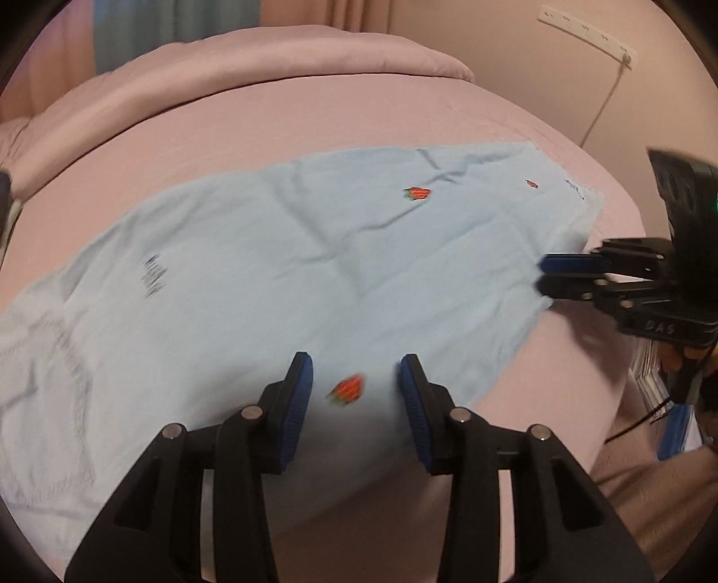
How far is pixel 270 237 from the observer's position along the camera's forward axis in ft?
0.49

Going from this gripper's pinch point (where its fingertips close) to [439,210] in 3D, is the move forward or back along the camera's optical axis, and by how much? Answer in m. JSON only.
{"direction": "forward", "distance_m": 0.050}

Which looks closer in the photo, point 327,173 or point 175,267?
point 175,267

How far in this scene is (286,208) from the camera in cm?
16.2

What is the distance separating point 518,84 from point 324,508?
51.26 inches

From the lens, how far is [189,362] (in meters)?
0.10

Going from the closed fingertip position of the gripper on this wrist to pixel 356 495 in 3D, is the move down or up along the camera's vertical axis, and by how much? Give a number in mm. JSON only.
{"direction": "down", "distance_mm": 40}

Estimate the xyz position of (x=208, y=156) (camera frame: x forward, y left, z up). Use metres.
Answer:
(0.216, 0.146, 0.136)

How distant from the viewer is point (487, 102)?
1.579 feet

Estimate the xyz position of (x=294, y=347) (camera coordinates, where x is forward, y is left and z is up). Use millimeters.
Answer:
(117, 28, -22)

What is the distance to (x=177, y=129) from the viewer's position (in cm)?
26.1

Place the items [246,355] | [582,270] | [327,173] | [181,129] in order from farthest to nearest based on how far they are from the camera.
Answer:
[181,129]
[327,173]
[582,270]
[246,355]

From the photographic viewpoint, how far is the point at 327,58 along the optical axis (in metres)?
0.40

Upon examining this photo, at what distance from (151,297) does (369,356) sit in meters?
0.12

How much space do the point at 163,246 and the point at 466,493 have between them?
7.14 inches

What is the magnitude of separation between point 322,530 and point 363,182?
0.660 ft

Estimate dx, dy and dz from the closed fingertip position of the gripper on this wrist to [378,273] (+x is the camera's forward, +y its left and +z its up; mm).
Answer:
(13, -10, 47)

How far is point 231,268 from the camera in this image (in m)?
0.13

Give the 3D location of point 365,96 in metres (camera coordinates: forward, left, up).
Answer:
(0.366, -0.009, 0.323)

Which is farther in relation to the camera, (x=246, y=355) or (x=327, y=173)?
(x=327, y=173)

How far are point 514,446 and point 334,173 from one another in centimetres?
19.2

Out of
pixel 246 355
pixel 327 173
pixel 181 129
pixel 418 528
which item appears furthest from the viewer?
pixel 181 129

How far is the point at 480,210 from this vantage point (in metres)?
0.19

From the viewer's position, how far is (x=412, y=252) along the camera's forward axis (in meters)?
0.15

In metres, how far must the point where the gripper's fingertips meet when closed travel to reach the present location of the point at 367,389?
0.02

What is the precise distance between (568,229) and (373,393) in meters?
0.23

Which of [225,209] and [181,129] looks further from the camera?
[181,129]
